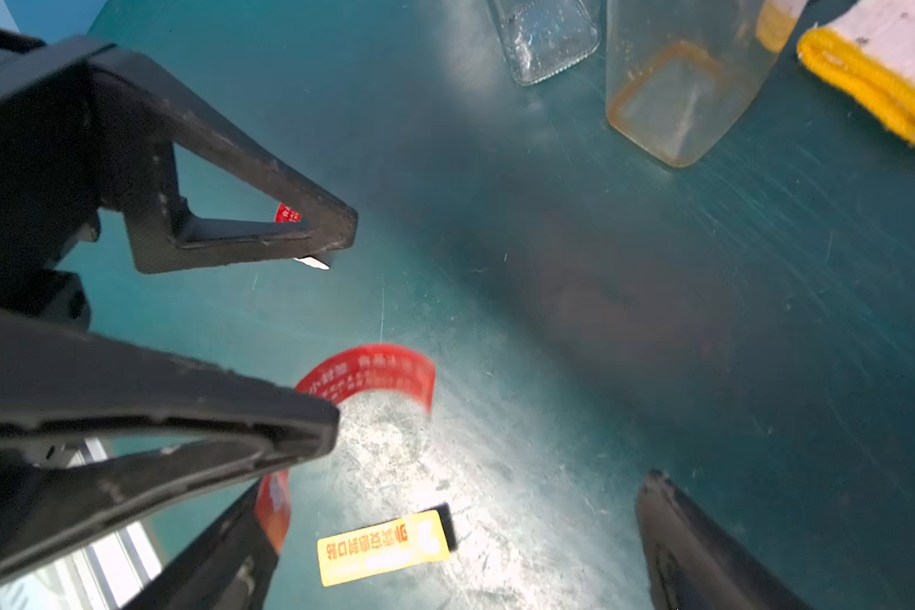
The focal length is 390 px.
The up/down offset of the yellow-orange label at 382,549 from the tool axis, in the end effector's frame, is 12 centimeters down.
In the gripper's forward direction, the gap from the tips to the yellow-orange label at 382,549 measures 6 centimeters.
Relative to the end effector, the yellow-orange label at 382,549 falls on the left.
